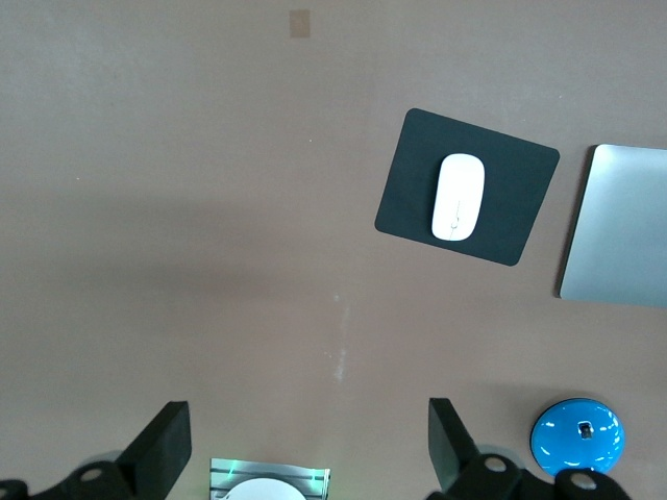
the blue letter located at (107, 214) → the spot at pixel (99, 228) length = Blue letter not found
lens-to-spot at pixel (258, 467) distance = 656 mm
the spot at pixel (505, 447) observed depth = 642 mm
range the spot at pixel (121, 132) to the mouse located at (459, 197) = 439 mm
